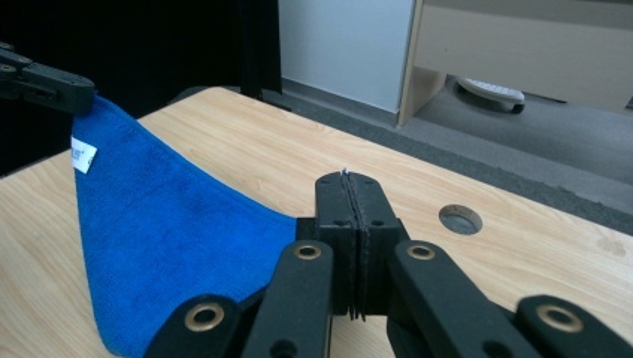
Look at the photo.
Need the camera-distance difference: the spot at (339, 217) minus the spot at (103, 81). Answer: -111.6cm
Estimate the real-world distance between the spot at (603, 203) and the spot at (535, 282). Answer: 123.2cm
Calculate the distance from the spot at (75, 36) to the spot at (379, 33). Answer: 118.6cm
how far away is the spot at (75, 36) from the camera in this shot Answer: 107.4cm
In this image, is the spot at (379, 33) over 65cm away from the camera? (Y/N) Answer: Y
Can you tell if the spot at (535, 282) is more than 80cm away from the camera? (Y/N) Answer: N
